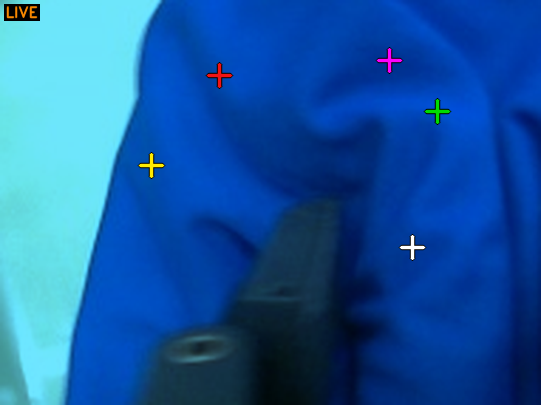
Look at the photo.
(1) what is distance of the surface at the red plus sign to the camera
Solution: Roughly 11.5cm.
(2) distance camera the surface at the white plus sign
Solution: Roughly 9.3cm.
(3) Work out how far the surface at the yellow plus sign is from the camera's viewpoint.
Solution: Roughly 11.4cm.
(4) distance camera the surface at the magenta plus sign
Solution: Roughly 10.3cm.
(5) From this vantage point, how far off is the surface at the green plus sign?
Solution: Roughly 9.8cm.
